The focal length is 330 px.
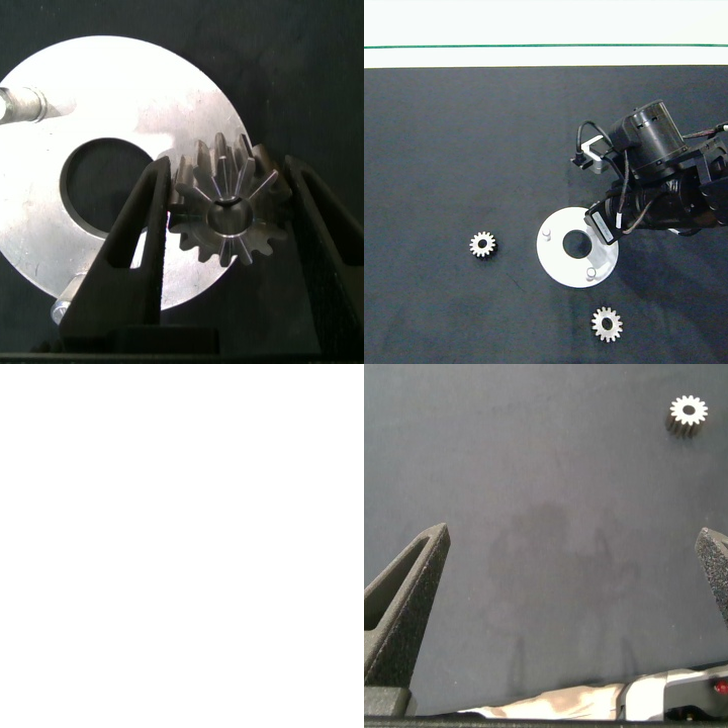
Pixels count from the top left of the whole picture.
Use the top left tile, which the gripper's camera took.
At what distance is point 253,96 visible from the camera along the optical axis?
150mm

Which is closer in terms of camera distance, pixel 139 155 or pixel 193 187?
pixel 193 187

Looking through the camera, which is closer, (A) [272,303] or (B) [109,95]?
(B) [109,95]

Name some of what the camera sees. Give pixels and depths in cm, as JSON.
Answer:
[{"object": "white disc", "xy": [50, 232], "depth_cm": 16.8}]

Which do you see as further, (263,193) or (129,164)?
(129,164)

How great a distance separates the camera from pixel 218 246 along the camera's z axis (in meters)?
0.106

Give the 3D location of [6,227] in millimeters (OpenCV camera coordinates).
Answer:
(-88, 23, 168)

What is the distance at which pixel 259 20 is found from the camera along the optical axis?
0.143 meters

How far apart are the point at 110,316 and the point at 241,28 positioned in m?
0.129

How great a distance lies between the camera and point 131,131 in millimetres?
154

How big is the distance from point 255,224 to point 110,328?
0.054 m

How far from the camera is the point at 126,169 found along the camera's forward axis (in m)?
0.163

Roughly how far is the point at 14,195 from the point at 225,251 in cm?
11.4

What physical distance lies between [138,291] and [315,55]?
0.129 m

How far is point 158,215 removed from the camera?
3.56 inches

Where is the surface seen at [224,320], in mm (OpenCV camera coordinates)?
(23, 77, 181)

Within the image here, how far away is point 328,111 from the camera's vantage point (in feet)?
0.489

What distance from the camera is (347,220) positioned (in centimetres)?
8.7
